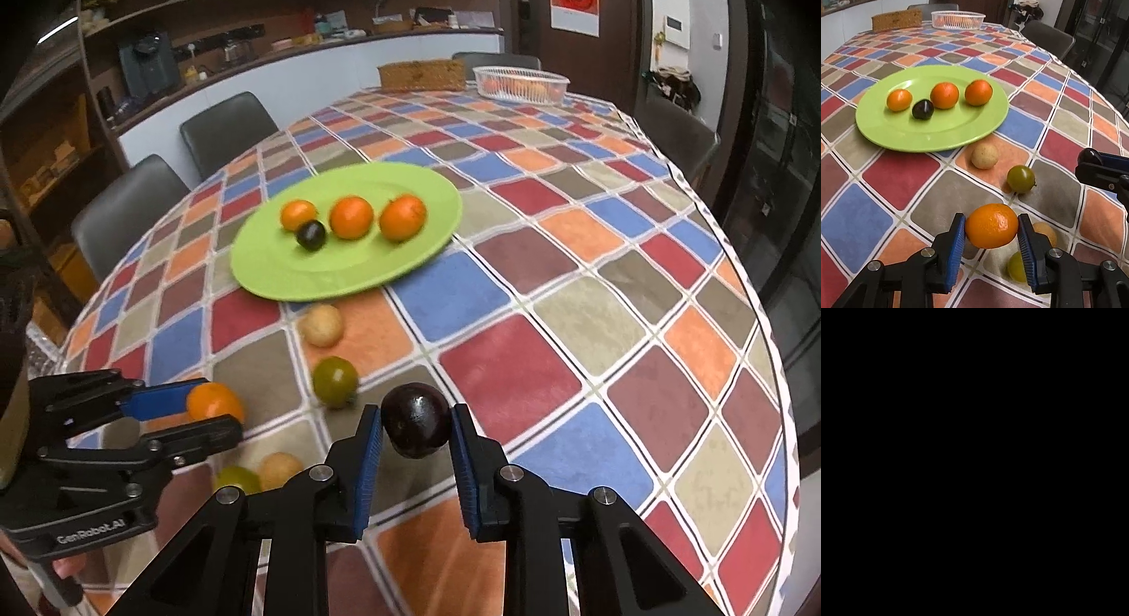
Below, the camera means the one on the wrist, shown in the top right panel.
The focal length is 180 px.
### I'd like the distance from the camera to the tablecloth at [898, 175].
7.0 inches

### At what distance from the camera does the pale yellow fruit at [984, 156] appear?
7.1 inches

### please estimate depth for the spot at [1036, 218]
6.4 inches

### Of the two, the spot at [894, 81] and the spot at [1009, 19], which is closest to the camera?
the spot at [894, 81]

### camera to the spot at [970, 272] distance pls
4.9 inches

